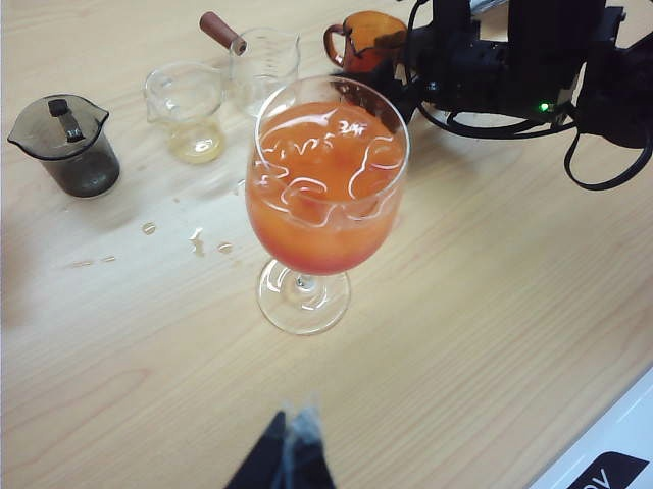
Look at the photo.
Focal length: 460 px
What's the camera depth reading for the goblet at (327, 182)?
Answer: 7.8 in
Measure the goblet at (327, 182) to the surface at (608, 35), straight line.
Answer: 9.6 in
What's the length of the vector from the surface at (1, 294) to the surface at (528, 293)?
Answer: 16.2 in
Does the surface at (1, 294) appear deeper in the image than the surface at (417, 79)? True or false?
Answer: false
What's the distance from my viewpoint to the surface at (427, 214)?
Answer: 16.3 in
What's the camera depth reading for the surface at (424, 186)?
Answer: 16.8 in
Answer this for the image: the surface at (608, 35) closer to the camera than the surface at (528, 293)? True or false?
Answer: true
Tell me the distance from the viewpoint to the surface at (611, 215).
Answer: 17.3 in
